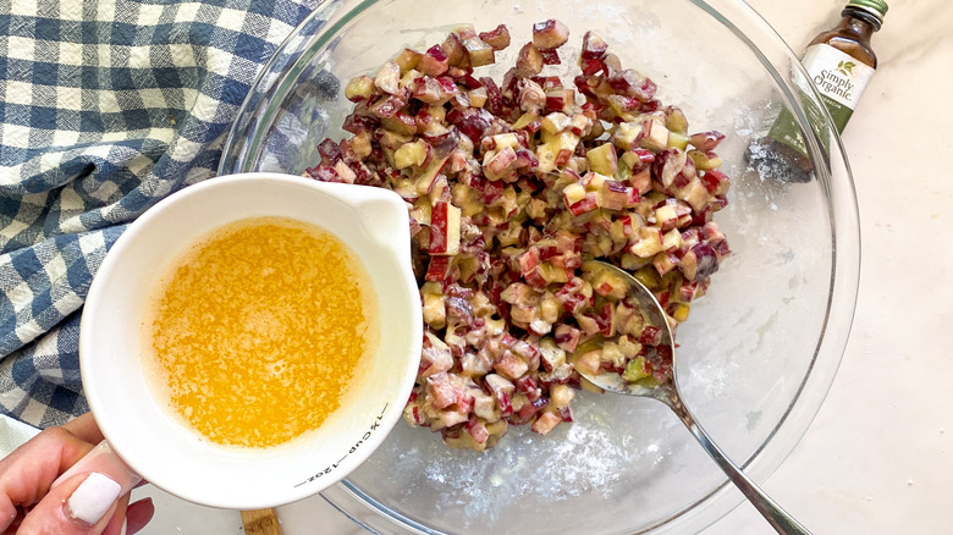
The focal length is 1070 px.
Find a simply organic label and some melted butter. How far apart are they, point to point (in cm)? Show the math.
Simply organic label: pixel (832, 92), depth: about 42.4 cm
Melted butter: pixel (260, 330), depth: about 35.7 cm
Difference in the image plane: about 23.1 cm
Depth difference = 42.4 - 35.7 = 6.7 cm
Straight-line distance = sqrt(difference in the image plane^2 + depth difference^2) = sqrt(23.1^2 + 6.7^2) = 24.1 cm
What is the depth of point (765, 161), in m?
0.425
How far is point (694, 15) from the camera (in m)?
0.420
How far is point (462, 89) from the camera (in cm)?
39.7
